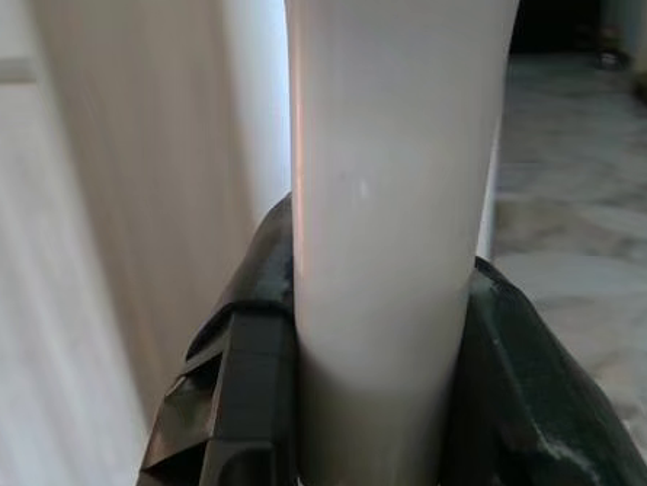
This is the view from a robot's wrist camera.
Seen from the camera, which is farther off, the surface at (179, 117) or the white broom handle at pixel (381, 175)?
the surface at (179, 117)
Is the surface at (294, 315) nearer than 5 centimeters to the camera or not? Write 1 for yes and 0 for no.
0
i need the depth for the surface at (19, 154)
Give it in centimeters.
approx. 65.1 centimeters
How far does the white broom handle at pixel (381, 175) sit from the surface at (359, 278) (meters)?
approx. 0.011 meters
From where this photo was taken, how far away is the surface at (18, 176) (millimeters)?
approx. 667 millimeters
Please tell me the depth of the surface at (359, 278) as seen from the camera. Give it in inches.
approx. 2.4 inches
